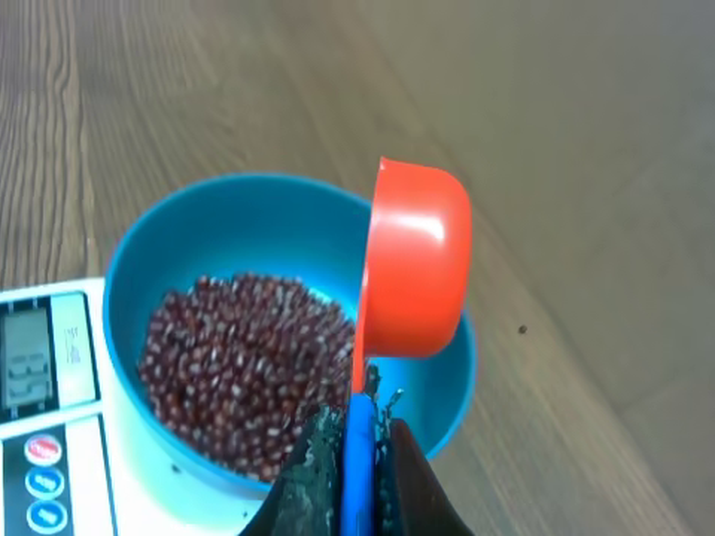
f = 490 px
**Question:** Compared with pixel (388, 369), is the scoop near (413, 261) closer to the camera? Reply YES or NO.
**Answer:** YES

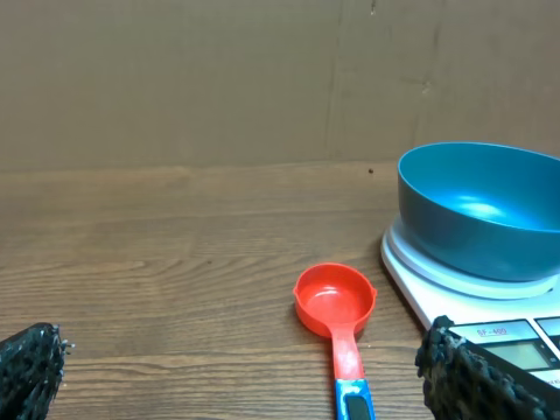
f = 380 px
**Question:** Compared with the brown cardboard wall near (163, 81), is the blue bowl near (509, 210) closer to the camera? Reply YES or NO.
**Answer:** YES

